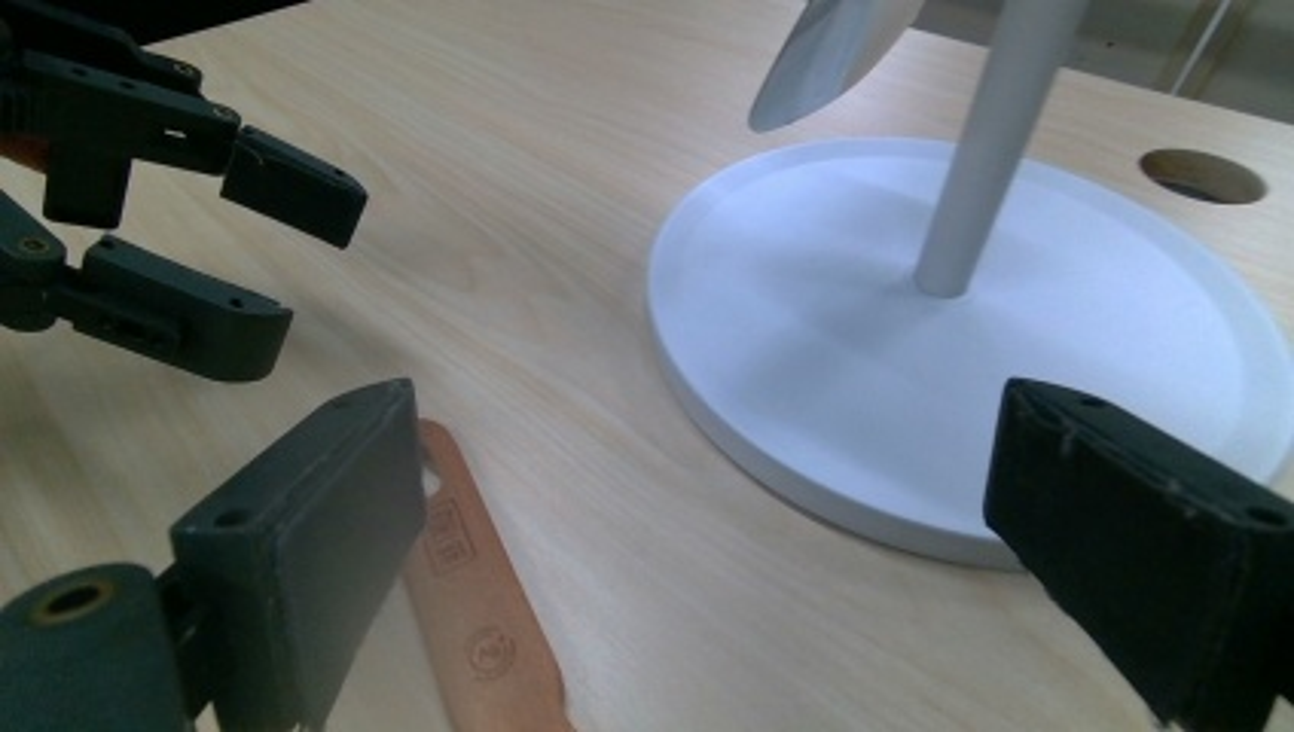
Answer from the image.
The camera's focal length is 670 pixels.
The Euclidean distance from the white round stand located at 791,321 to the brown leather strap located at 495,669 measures 14cm.
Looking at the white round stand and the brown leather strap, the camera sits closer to the brown leather strap.
